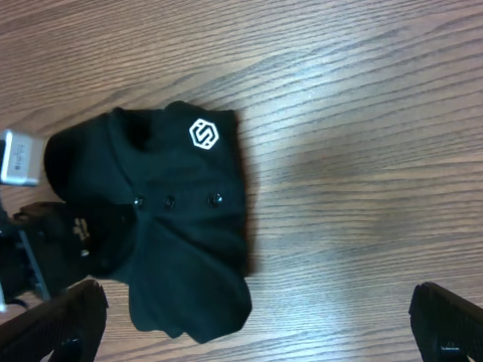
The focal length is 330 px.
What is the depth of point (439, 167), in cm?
29.5
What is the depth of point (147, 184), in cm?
31.0
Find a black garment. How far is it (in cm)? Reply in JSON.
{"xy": [127, 159], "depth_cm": 30.8}
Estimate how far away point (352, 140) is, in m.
0.303
